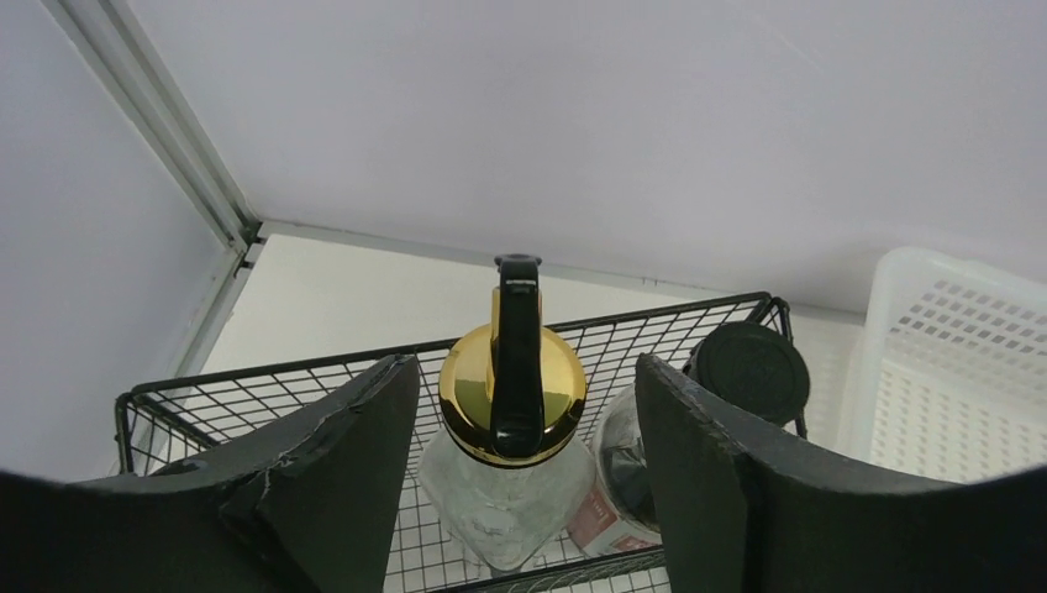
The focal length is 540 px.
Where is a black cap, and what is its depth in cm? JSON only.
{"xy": [747, 365], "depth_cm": 14.9}
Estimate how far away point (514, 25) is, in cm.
32.6
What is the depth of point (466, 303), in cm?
49.8
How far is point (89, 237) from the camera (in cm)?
39.4
